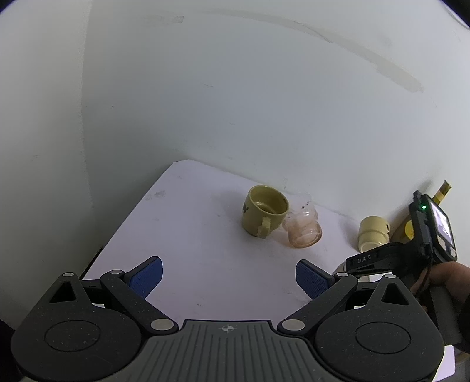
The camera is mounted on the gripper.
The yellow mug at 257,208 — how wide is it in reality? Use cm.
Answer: Best guess: 7.5 centimeters.
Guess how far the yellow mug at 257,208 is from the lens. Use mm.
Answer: It's roughly 371 millimeters from the lens.
